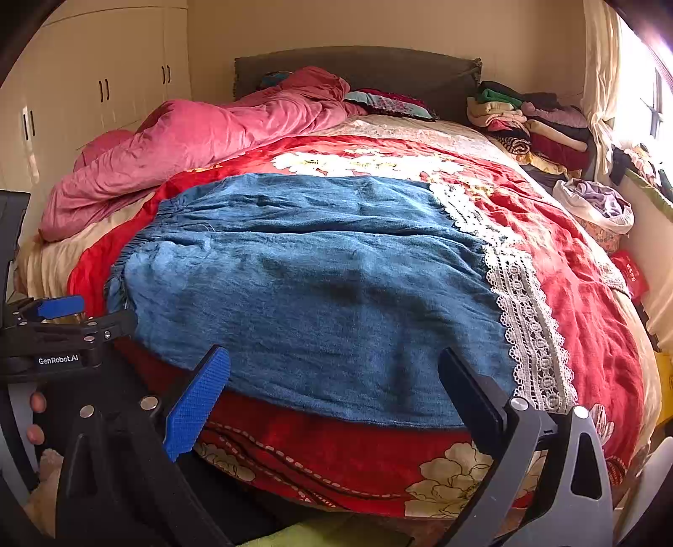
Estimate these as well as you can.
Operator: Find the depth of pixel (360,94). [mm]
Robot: 1420mm.
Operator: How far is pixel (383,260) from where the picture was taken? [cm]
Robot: 24.9cm, roughly.
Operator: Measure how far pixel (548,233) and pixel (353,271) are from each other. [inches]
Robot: 12.8in or so.
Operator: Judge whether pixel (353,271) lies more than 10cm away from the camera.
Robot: yes
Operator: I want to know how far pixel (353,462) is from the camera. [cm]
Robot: It's about 15.2cm away.
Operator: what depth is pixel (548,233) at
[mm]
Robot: Pixel (548,233) sits about 293mm away.
